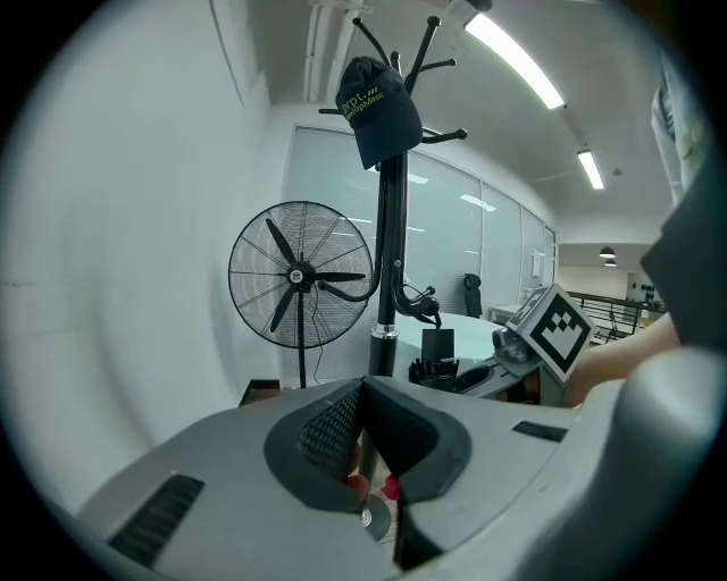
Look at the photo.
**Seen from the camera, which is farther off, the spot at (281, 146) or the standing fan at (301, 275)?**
spot at (281, 146)

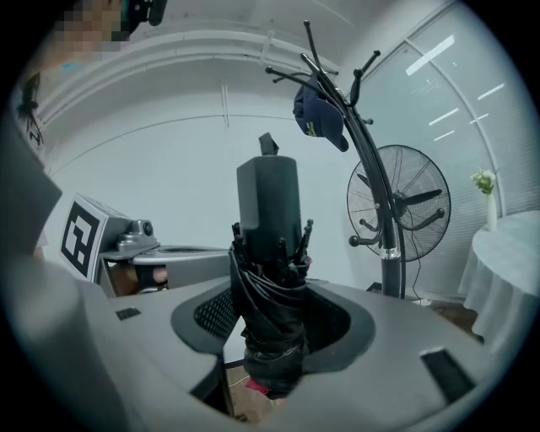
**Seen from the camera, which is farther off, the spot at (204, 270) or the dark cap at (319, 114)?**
dark cap at (319, 114)

